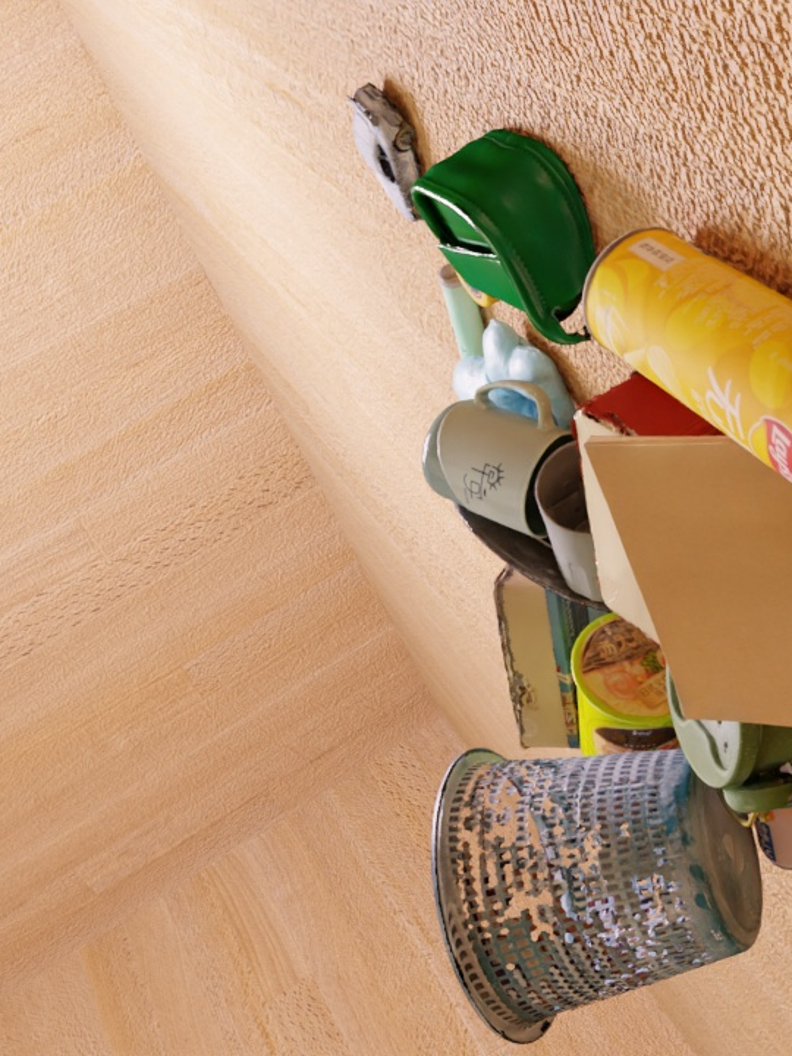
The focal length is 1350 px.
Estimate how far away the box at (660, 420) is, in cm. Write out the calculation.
Edges: (669, 395), (607, 605)
True size ≈ 13.5 cm
Size in the image = √((669 − 607)² + (605 − 395)²) = 219 px
Depth = focal length × true size ÷ size in the image = 1350 × 13.5 ÷ 219 = 83.2 cm
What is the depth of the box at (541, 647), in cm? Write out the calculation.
Edges: (550, 592), (521, 746)
True size ≈ 13.6 cm
Size in the image = √((550 − 521)² + (746 − 592)²) = 157 px
Depth = focal length × true size ÷ size in the image = 1350 × 13.6 ÷ 157 = 116.9 cm
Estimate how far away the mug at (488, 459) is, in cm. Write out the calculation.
Edges: (526, 381), (490, 521)
True size ≈ 11.0 cm
Size in the image = √((526 − 490)² + (521 − 381)²) = 145 px
Depth = focal length × true size ÷ size in the image = 1350 × 11.0 ÷ 145 = 102.4 cm
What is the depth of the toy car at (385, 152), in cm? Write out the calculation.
Edges: (365, 84), (417, 220)
True size ≈ 11.3 cm
Size in the image = √((417 − 365)² + (220 − 84)²) = 146 px
Depth = focal length × true size ÷ size in the image = 1350 × 11.3 ÷ 146 = 104.5 cm
